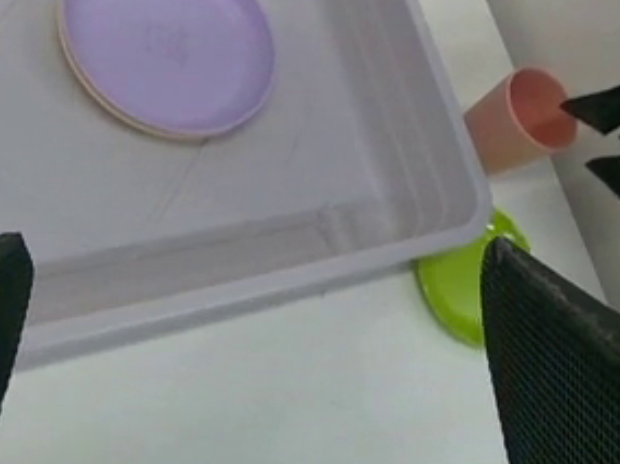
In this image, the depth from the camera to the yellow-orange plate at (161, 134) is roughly 71.6 cm.
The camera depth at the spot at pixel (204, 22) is 77.7 cm.
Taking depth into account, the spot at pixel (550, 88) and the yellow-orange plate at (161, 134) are 37.6 cm apart.
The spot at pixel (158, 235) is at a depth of 70.5 cm.
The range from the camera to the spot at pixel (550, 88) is 82.3 cm.
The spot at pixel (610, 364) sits 9.2 cm from the camera.
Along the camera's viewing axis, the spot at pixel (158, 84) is 73.3 cm out.
